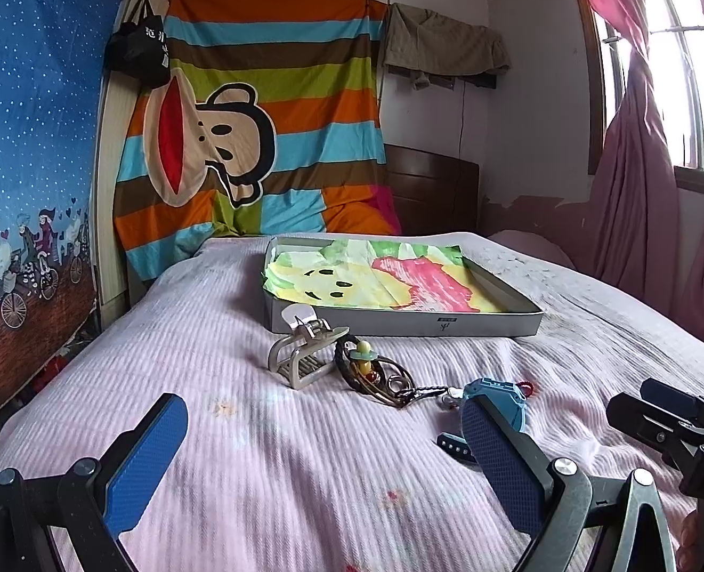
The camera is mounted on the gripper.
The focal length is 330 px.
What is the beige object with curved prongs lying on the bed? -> It looks like a claw-style hair clip.
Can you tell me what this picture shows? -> It shows a bedroom with a few small items and a shallow tray on a pale pink bed, a colorful cartoon monkey cloth hanging behind it, and gripper fingers in the foreground.
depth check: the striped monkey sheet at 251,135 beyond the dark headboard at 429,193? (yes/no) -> No
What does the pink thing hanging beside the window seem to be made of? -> It seems to be made of fabric.
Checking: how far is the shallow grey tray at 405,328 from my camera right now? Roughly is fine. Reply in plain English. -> 33 cm.
